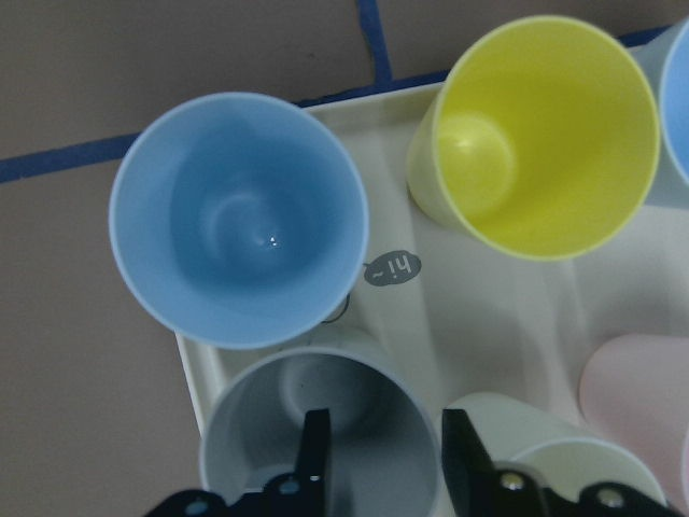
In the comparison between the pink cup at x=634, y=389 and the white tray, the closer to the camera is the pink cup.
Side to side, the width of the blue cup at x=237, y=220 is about 7.7 cm.
